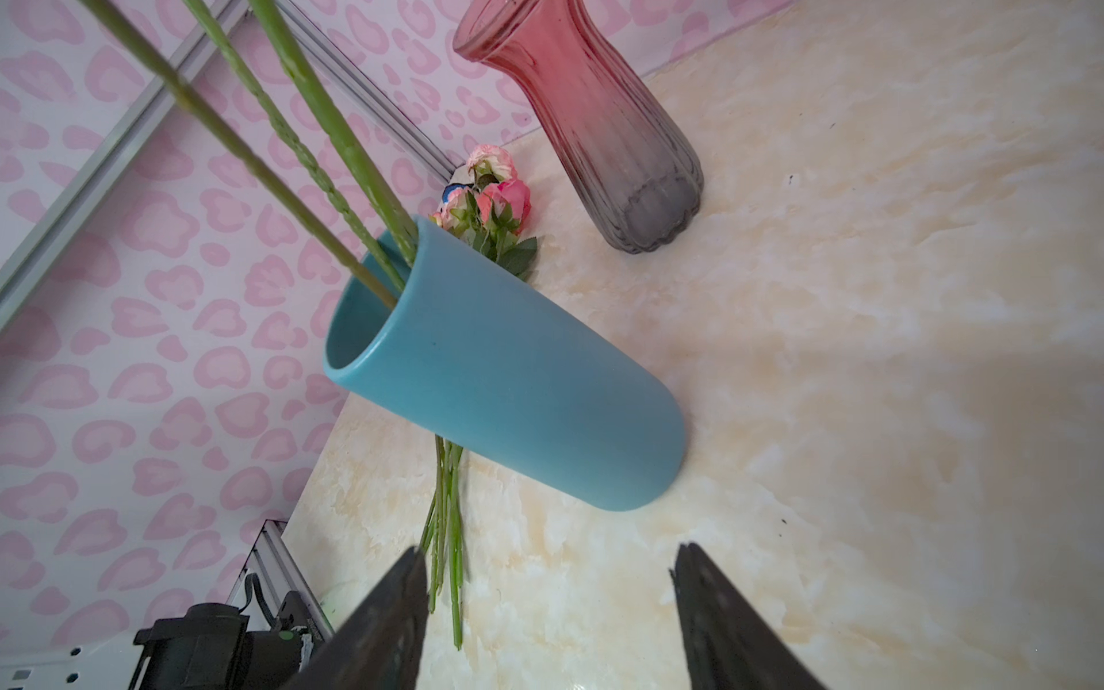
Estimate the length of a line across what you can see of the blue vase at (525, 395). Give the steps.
Physical size ≈ 21.9 cm
Endpoints: (349, 280), (667, 488)
Size in the image = √((667 − 349)² + (488 − 280)²) = 380 px
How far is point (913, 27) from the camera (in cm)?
29.1
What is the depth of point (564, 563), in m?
0.291
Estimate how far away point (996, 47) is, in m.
0.248
